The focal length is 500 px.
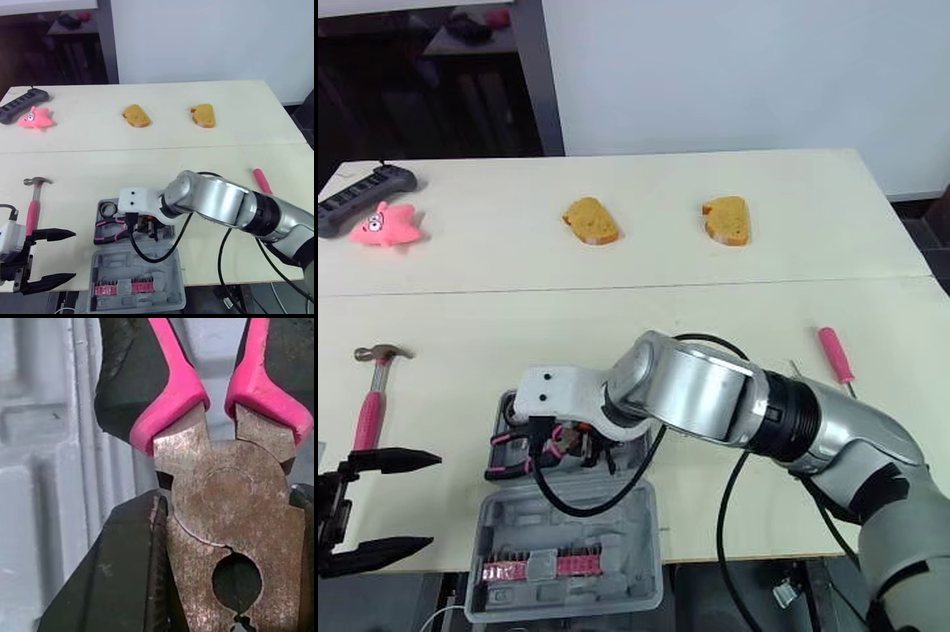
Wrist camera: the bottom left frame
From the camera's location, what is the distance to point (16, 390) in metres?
0.165

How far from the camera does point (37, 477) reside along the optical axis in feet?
0.527

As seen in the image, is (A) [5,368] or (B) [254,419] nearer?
(B) [254,419]

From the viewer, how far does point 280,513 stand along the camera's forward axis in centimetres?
8.6

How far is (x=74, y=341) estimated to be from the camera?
15.4 cm

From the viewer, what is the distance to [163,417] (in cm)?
9.3

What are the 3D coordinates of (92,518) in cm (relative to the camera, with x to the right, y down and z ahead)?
(-2.0, 1.3, 15.2)

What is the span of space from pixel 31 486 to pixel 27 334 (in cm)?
5.0

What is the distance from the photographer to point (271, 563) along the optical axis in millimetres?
83

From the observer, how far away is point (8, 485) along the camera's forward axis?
0.526ft

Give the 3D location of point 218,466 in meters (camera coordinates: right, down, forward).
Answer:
(0.011, -0.002, 0.090)

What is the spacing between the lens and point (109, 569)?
0.070 meters

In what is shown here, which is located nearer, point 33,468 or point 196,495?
point 196,495

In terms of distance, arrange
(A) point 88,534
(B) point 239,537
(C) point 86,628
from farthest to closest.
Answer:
(A) point 88,534, (B) point 239,537, (C) point 86,628

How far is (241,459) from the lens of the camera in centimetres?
9.0

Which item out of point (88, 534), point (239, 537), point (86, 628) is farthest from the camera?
point (88, 534)

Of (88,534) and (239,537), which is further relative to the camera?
(88,534)

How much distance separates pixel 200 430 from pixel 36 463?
0.274 ft

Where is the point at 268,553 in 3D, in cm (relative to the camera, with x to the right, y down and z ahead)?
(1.9, 1.3, 8.3)
